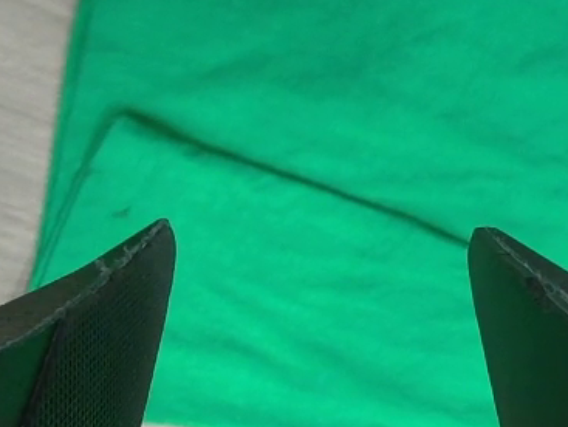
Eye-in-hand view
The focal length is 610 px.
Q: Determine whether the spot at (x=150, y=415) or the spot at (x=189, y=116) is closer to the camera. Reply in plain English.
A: Between the spot at (x=189, y=116) and the spot at (x=150, y=415), the nearer to the camera turns out to be the spot at (x=189, y=116).
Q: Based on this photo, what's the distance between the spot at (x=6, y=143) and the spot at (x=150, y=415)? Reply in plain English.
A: The distance separating the spot at (x=6, y=143) and the spot at (x=150, y=415) is roughly 15.1 cm.
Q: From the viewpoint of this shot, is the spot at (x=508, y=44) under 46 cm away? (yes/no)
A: Yes.
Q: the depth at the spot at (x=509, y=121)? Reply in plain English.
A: The spot at (x=509, y=121) has a depth from the camera of 24.4 cm.
